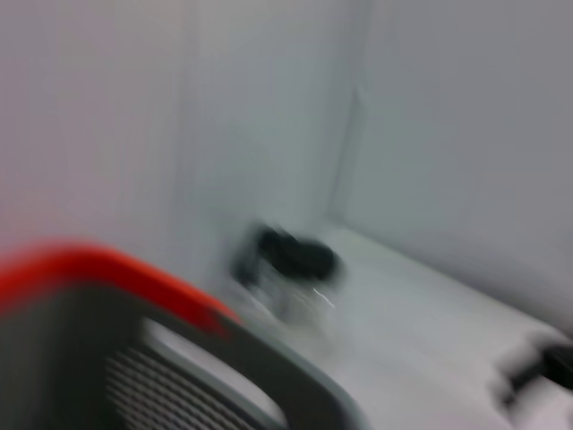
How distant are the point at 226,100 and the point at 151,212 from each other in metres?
0.131

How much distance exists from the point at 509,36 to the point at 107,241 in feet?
1.758

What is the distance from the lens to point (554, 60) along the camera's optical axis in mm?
667

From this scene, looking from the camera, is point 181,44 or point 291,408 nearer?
point 291,408

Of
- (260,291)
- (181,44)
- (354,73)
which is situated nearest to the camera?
(181,44)

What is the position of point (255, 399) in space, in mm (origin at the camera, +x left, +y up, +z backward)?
(17, -124, -376)

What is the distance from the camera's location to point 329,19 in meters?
0.646

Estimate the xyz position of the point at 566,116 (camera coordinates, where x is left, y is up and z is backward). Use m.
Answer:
(-0.356, 0.126, -0.686)

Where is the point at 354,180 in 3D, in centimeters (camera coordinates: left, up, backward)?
(-11.7, 6.0, -86.0)

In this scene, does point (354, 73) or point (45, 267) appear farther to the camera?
point (354, 73)

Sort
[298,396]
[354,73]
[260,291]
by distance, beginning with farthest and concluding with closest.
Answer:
[354,73] > [260,291] > [298,396]

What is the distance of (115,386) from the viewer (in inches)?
17.43

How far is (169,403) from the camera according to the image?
42.2cm

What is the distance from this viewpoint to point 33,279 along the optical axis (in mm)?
390

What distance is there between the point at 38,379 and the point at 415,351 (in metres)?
0.414

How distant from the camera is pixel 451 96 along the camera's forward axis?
0.740 metres

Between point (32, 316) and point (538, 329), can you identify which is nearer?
point (32, 316)

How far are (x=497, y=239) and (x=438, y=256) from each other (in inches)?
3.60

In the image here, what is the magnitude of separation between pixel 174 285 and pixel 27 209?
11.9 cm

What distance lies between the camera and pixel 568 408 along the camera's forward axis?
62.0 cm

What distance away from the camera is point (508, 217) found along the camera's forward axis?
77.1 cm

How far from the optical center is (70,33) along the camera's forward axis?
363 mm

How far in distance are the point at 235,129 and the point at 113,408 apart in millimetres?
290
